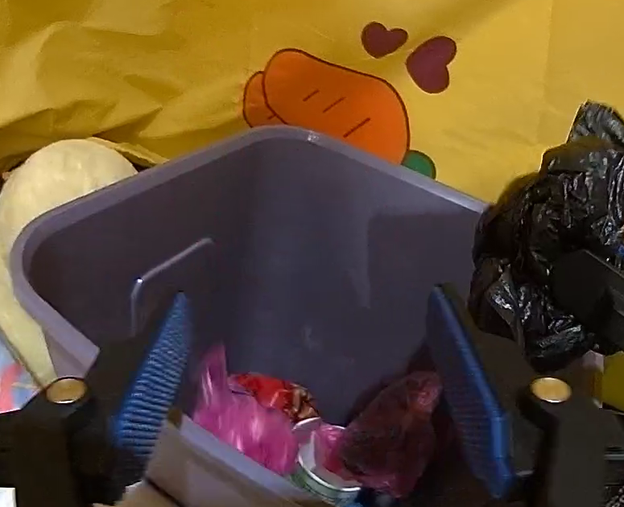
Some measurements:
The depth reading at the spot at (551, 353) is 135 millimetres.
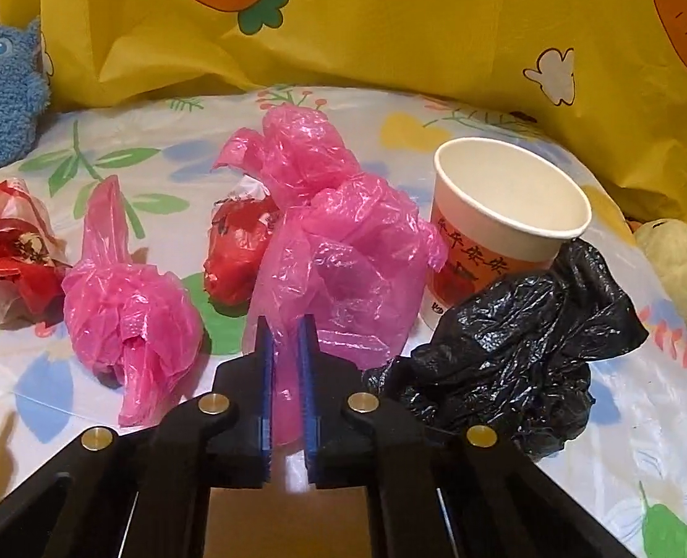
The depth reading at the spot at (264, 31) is 329 millimetres.
